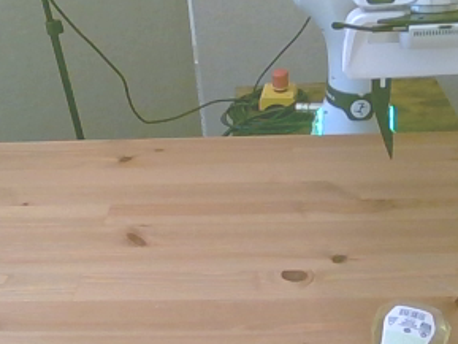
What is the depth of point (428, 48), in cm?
67.8
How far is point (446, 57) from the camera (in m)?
0.681
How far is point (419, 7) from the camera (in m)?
0.640
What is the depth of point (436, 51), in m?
0.679
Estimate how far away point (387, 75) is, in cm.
69.3
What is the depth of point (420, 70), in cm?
68.8
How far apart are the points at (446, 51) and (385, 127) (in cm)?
10.8
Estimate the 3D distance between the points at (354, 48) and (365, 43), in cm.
1.3
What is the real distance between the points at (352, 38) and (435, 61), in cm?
9.5
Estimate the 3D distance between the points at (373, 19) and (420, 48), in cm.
6.3
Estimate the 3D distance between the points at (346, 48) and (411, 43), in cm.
7.0
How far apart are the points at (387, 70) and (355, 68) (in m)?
0.035
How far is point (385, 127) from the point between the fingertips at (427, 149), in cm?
6.2
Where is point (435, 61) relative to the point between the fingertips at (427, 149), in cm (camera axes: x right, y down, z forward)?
-0.8, -9.4, -6.2
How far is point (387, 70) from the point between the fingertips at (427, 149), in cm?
11.7
